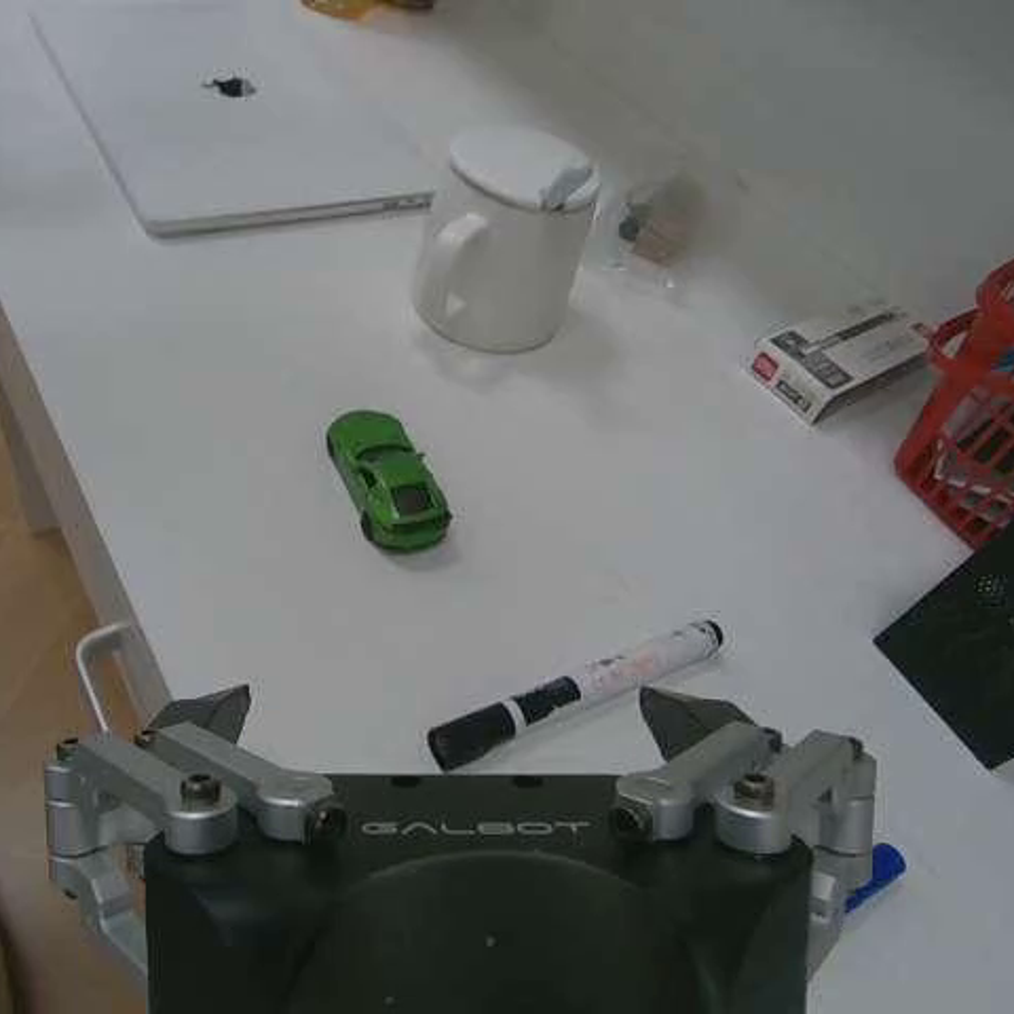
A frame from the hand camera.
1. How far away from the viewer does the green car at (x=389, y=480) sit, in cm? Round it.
Looks like 37 cm.
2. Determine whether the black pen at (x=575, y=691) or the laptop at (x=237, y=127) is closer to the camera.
The black pen is closer.
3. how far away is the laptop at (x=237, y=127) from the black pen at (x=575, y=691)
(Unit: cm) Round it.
About 45 cm apart.
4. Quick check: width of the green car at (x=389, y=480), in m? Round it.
That'd be about 0.04 m.
